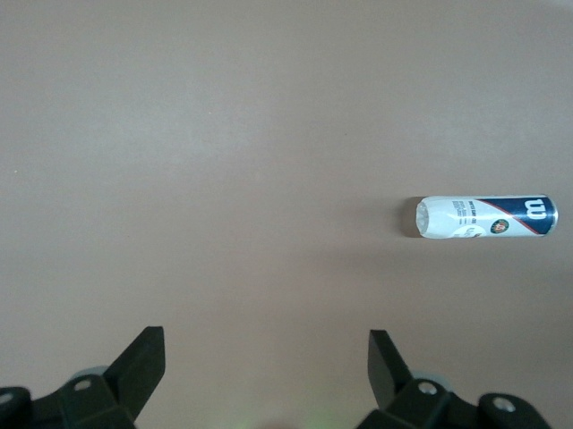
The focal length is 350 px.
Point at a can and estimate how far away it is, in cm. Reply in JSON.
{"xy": [490, 214], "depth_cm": 57.4}
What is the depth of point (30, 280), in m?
0.66
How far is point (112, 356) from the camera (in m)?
0.68
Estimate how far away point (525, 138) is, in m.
0.63
